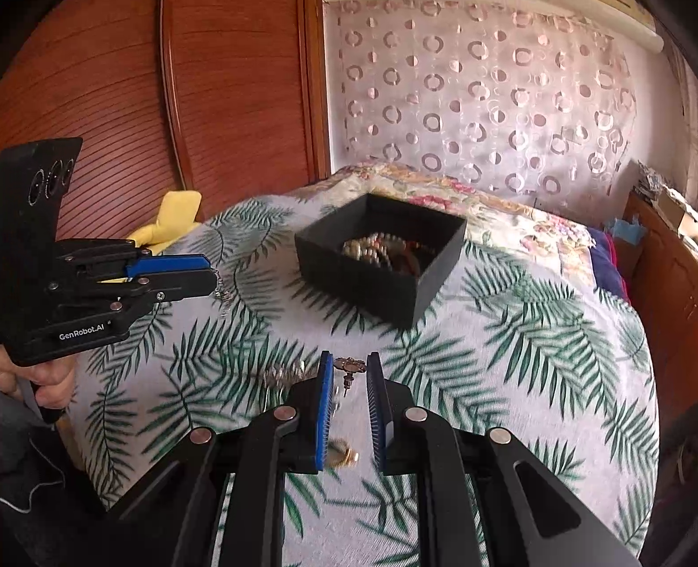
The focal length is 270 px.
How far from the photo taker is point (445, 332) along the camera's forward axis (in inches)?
8.79

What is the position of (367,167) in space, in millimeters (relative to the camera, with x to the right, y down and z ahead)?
(99, -614, 1360)

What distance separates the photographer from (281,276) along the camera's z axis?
29.5 cm

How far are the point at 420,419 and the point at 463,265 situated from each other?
25.5cm

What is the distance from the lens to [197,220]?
0.878 m

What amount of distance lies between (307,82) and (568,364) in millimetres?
1432

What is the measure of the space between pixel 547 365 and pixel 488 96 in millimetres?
1962

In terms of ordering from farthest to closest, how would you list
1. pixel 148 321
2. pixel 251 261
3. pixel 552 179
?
pixel 552 179, pixel 251 261, pixel 148 321

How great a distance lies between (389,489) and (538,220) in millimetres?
1289

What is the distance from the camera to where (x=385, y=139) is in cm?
197.1

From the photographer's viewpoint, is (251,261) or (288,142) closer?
(251,261)

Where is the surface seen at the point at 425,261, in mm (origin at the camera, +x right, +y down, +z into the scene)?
(81, -24, 282)

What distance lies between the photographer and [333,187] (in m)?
1.149

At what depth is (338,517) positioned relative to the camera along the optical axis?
0.385 feet

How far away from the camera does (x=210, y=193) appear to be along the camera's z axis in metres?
0.892

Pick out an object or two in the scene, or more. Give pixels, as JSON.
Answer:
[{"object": "wooden wardrobe", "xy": [129, 83]}]

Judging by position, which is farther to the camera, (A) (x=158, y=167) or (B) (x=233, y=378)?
(A) (x=158, y=167)

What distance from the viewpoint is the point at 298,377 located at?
0.649 ft
